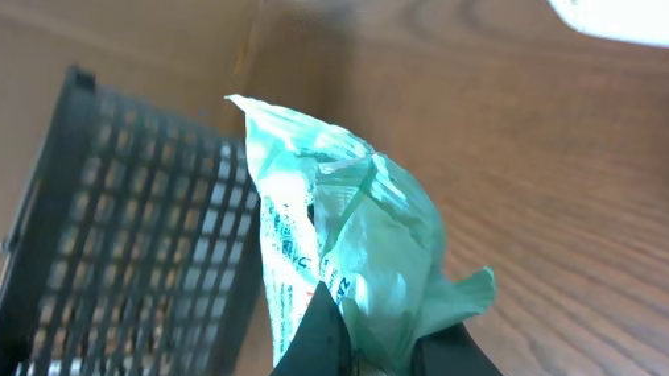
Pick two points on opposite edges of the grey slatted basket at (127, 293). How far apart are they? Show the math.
Real size ≈ 28.7 cm
Edges: (18, 212), (254, 301)
Size in the image = √((254 - 18)² + (301 - 212)²) = 252 px
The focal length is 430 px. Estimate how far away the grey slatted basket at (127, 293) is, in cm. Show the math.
Depth = focal length × real size / size in the image = 430 × 28.7 / 252 = 49.0 cm
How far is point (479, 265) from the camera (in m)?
0.313
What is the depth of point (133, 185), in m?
0.447
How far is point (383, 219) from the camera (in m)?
0.081
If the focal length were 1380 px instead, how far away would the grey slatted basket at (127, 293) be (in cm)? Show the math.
Depth = focal length × real size / size in the image = 1380 × 28.7 / 252 = 157.2 cm
